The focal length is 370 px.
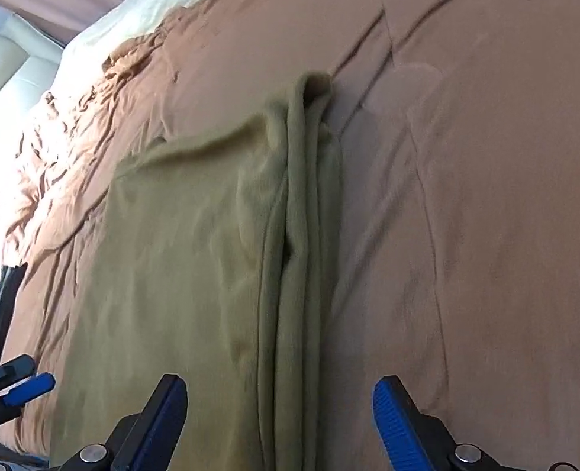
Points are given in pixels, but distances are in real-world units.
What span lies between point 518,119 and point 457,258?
10.2cm

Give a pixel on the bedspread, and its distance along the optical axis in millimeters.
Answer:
(550, 195), 163 millimeters

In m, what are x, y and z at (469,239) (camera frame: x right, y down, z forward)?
(0.090, 0.000, 0.178)

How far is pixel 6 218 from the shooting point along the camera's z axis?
0.842 metres

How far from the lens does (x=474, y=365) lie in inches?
5.79

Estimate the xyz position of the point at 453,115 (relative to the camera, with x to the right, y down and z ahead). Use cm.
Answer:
(10.4, -8.0, 22.2)

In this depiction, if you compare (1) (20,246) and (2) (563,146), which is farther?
(1) (20,246)

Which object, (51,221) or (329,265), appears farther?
(51,221)

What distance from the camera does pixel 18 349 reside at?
1.642 ft

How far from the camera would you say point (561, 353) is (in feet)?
0.416

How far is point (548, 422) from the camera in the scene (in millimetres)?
116

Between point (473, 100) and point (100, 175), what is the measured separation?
1.874 feet

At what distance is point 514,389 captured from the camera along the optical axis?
0.433 ft

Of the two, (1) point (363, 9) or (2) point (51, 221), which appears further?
(2) point (51, 221)

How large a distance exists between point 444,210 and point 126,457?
183 mm

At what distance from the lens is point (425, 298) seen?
0.176 m

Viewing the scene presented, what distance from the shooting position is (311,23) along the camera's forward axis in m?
0.400

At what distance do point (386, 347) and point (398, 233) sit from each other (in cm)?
6.3
